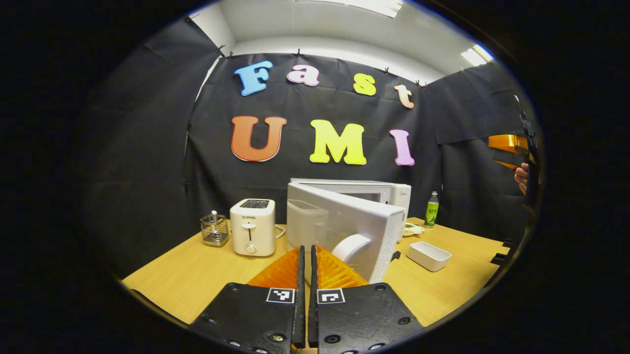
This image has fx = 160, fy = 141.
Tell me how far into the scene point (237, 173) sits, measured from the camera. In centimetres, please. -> 79.7
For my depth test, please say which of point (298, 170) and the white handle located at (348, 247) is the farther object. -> point (298, 170)
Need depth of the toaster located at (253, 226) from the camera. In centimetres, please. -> 35.4
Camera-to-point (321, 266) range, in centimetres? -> 10.3
